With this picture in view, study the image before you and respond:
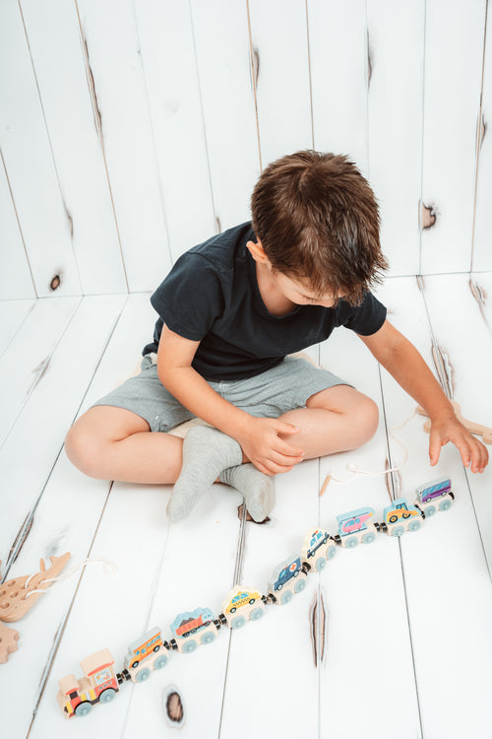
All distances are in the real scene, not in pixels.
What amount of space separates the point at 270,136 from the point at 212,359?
0.66 m

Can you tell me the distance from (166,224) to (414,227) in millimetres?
567

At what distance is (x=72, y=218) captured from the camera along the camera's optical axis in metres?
1.65

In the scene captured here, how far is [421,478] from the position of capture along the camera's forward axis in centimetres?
100

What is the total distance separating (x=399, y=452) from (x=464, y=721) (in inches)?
17.3

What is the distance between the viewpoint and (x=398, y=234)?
159 centimetres

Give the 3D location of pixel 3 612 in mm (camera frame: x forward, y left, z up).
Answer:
(815, 282, -282)

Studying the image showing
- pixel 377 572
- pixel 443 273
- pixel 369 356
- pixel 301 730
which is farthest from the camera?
pixel 443 273

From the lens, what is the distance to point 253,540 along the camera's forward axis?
3.01ft

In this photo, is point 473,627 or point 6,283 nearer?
point 473,627

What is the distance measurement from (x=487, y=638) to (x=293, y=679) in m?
0.21

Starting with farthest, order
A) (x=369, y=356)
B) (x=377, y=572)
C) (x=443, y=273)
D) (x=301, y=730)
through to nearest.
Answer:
(x=443, y=273), (x=369, y=356), (x=377, y=572), (x=301, y=730)

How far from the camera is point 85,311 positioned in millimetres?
1645

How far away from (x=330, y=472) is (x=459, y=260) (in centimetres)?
80

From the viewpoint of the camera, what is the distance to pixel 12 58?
1479 mm

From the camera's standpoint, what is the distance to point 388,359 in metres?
1.08

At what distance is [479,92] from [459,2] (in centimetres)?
17

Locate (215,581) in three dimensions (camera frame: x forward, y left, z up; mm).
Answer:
(857, 37, -259)

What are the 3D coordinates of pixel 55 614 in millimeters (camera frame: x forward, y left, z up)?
(828, 225, -289)

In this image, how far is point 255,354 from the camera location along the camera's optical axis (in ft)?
3.43

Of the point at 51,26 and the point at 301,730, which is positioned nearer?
the point at 301,730

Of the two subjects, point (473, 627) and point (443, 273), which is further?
point (443, 273)

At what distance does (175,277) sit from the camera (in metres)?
0.96
